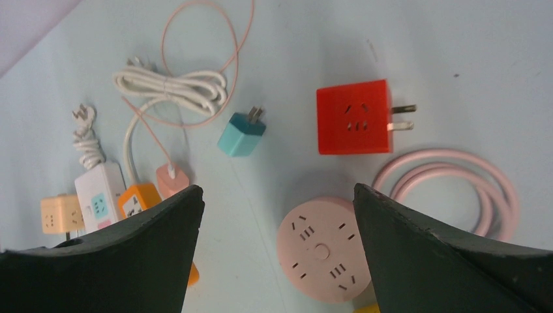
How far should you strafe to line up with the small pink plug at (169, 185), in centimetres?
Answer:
13 cm left
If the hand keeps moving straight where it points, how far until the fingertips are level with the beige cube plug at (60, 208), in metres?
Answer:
roughly 0.13 m
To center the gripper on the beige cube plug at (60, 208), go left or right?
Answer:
left
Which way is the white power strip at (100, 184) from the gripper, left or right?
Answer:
left
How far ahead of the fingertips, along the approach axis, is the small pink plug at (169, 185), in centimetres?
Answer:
roughly 11 cm
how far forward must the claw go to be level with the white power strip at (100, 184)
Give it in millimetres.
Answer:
roughly 152 mm
